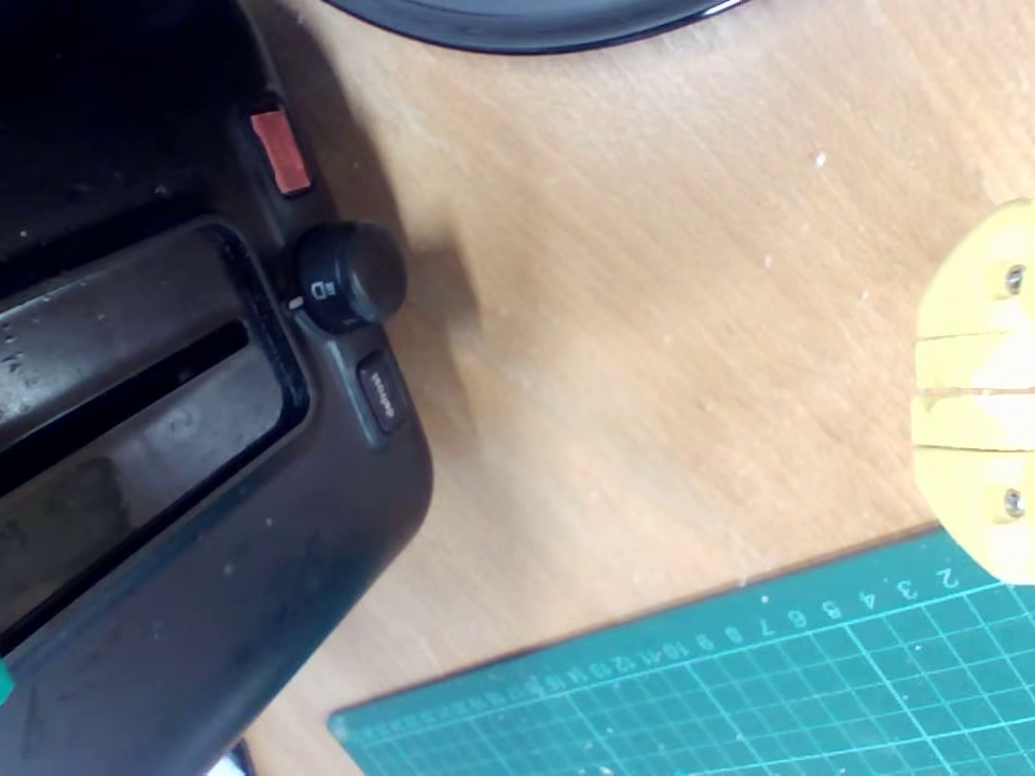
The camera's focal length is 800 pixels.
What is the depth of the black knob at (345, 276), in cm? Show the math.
True size: about 3.7 cm
Edges: (300, 288), (404, 262)
Size in the image = sqrt((404 - 300)^2 + (288 - 262)^2) = 107 px
Depth = focal length * true size / size in the image = 800 * 3.7 / 107 = 27.7 cm
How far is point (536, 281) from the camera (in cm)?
30.5
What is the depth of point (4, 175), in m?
0.194
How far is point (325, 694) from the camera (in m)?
0.510
